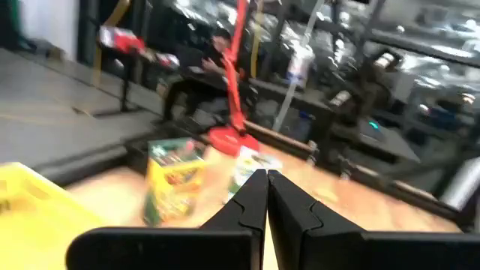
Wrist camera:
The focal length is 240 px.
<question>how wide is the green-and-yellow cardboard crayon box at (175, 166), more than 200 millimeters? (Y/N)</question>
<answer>N.</answer>
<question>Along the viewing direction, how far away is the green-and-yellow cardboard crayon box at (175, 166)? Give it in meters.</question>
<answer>0.314</answer>
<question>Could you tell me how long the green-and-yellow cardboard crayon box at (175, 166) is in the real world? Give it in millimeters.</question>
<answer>116</answer>
